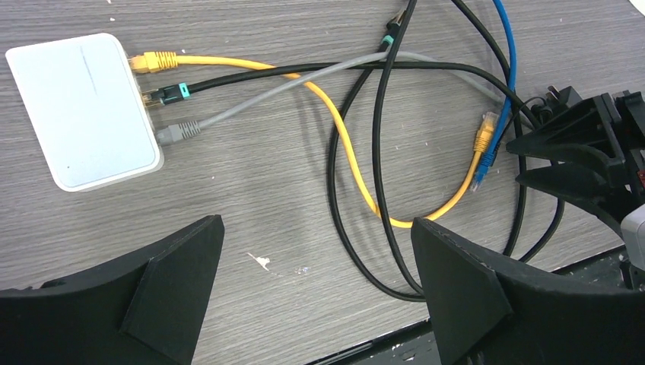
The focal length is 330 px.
Query: Need to know how much deeper point column 344, row 103 is than point column 191, row 286. Give it in millimeters. Use a full sentence.
Result: The depth of point column 344, row 103 minus the depth of point column 191, row 286 comes out to 195 mm.
Query: which of point column 90, row 122 and point column 503, row 184 does the camera see from farther away
Use a full sentence.
Result: For point column 90, row 122 versus point column 503, row 184, the deeper object is point column 503, row 184.
Query: I'm trying to tell which is farther from the camera, point column 63, row 293 or point column 244, row 121. Use a full sentence.
Result: In this photo, of point column 63, row 293 and point column 244, row 121, the more distant one is point column 244, row 121.
